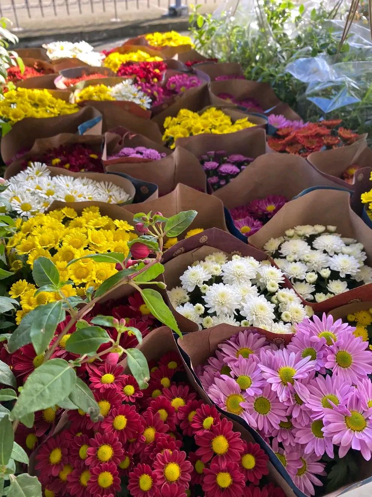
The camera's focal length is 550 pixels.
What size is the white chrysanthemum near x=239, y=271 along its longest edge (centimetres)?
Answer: 4.8
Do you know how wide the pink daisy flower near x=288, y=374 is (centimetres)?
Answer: 5.2
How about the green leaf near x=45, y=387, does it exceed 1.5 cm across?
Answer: yes
